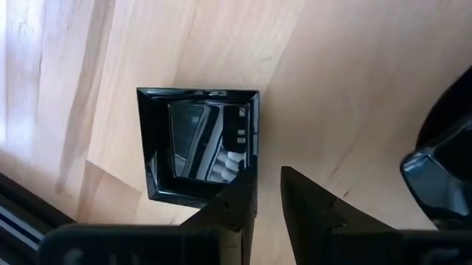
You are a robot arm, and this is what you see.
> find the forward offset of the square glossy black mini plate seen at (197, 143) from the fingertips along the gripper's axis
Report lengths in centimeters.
Around 2.1 cm to go.
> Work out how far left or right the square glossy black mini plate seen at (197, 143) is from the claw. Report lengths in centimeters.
Close to 3.2 cm to the left.
